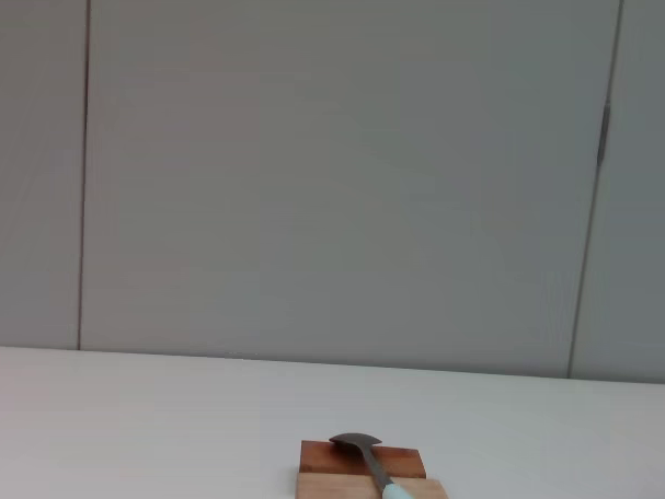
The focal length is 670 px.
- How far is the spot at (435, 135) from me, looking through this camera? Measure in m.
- 0.522 metres
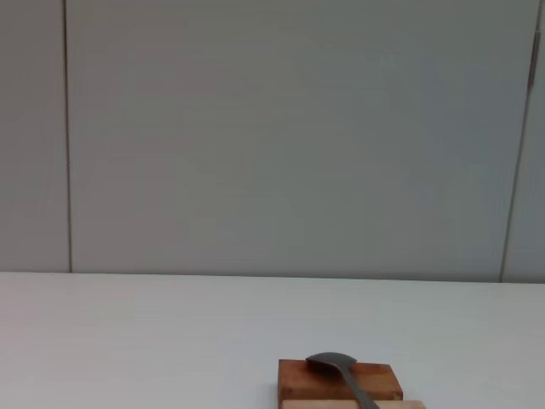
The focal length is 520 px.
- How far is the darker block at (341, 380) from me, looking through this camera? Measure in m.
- 0.258 metres
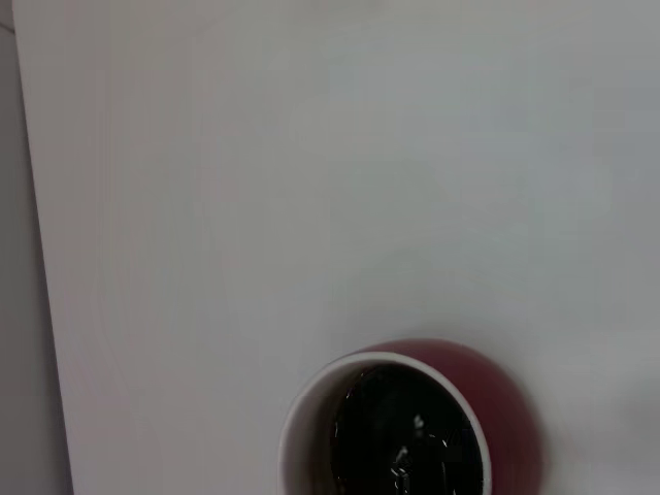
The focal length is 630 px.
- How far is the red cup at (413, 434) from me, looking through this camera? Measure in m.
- 0.283 metres
